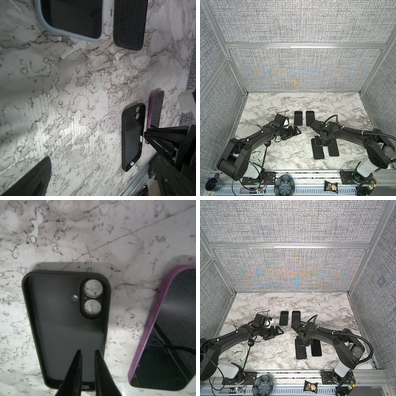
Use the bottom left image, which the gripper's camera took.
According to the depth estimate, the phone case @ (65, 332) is 12 cm from the camera.
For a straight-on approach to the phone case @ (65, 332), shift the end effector 2 cm left and 0 cm up.
